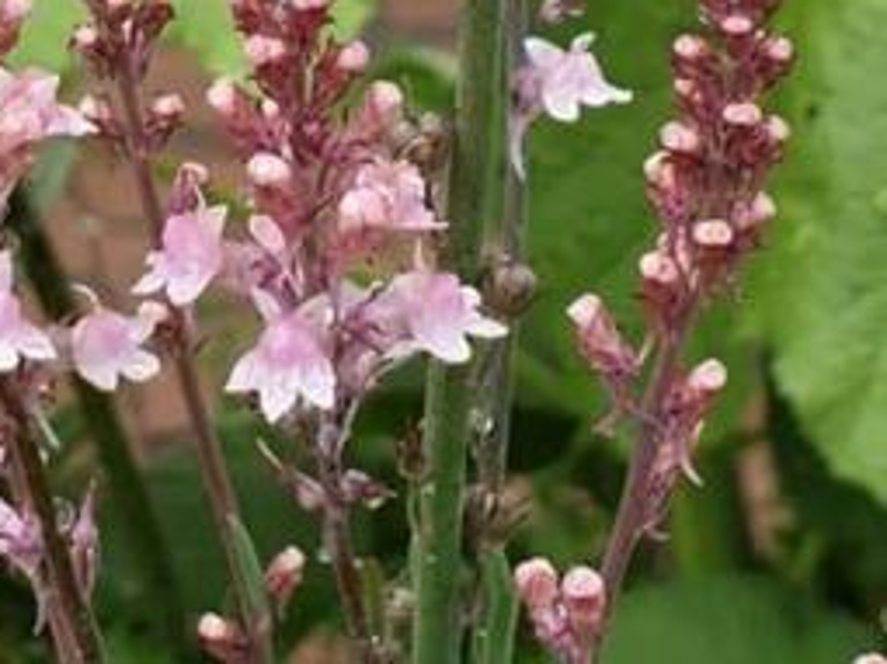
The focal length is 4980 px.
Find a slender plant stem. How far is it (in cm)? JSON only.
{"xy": [109, 443], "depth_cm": 81.4}
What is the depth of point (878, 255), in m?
0.76
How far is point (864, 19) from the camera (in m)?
0.78
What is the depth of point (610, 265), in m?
0.80
